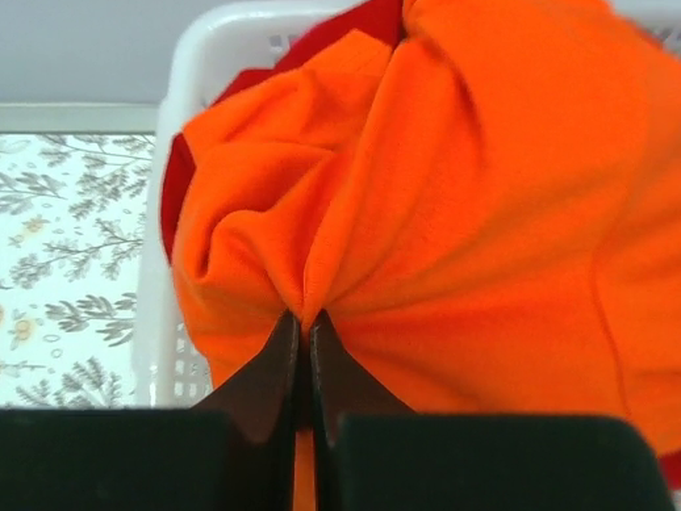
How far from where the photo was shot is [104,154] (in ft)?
1.221

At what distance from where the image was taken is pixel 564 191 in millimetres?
163

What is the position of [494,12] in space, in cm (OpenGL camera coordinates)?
(5.3, 8.4, -18.0)

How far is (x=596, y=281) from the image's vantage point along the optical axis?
17.3 centimetres

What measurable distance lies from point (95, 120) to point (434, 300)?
0.333m

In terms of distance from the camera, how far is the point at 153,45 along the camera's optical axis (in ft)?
1.090

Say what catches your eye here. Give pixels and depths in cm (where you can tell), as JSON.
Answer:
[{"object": "white mesh basket", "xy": [195, 41]}, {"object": "deeper red t-shirts", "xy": [370, 12], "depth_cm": 22.2}, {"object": "orange t-shirt", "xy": [481, 196], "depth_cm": 15.9}]

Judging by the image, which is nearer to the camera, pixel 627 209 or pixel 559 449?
pixel 559 449

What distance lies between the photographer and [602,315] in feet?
0.562

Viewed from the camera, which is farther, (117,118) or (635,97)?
(117,118)

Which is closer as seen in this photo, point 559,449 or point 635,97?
point 559,449

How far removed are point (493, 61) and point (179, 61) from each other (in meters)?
0.175

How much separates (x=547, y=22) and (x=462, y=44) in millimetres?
32

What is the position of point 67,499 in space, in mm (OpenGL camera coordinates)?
(-16, -15, -29)

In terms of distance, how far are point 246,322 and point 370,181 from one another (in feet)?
0.183

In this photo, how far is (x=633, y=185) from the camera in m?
0.171

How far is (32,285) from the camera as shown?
13.58 inches

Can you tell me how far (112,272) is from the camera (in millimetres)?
348
